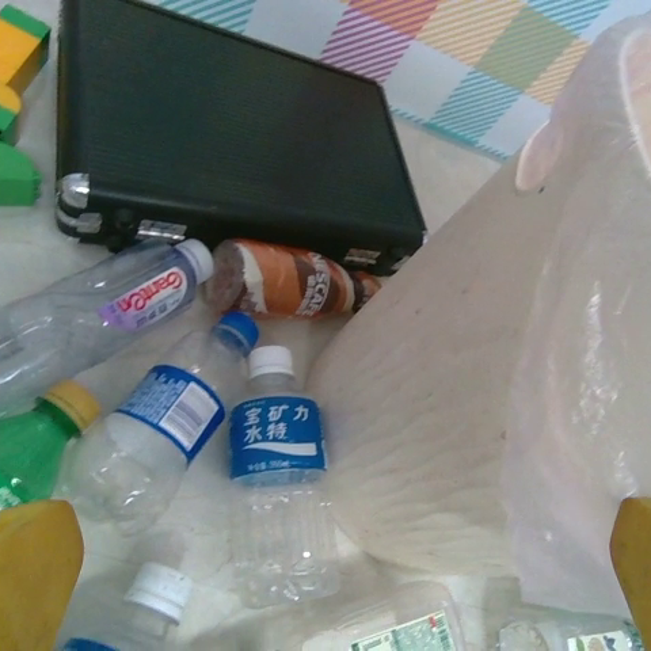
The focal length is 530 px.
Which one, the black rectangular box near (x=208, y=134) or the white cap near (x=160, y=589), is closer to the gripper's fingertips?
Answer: the white cap
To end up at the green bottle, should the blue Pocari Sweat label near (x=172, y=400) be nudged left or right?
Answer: left
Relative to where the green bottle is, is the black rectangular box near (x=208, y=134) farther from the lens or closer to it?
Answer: farther
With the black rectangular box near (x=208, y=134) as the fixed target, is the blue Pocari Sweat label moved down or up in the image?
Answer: up
